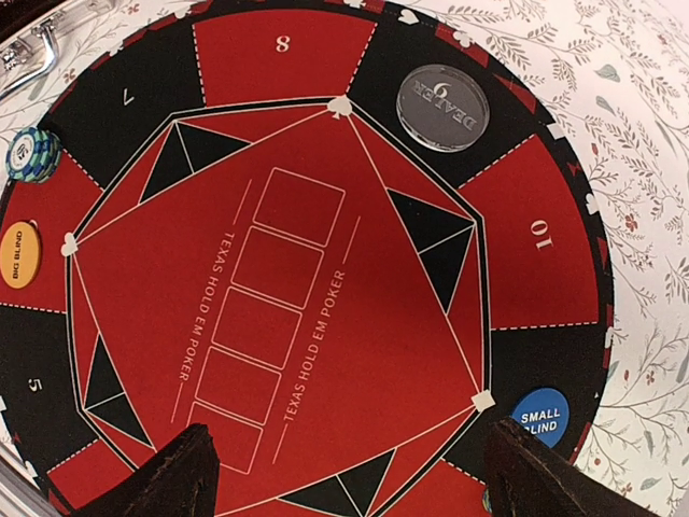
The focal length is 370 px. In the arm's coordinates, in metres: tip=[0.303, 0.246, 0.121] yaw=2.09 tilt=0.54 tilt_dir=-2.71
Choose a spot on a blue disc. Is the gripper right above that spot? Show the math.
Blue disc: at (542, 411)
Where the gripper would land: (339, 368)
Error right in the image: about 0.131 m
Error up in the image: about -0.041 m
Image right, in the arm's axes = (cos(yaw), sin(yaw)) = (cos(2.09), sin(2.09)) = (-0.496, 0.868)
Image up, in the arm's axes = (-sin(yaw), cos(yaw)) = (-0.868, -0.496)
Move = error right * image right + error up * image up = 0.131 * (-0.496, 0.868) + (-0.041) * (-0.868, -0.496) = (-0.029, 0.134) m
Goal = tip + move = (0.303, 0.246) + (-0.029, 0.134) = (0.274, 0.380) m
Length of the move = sqrt((-0.029)^2 + 0.134^2) = 0.137 m
Lined up (within 0.02 m)? 0.137 >= 0.02, so no
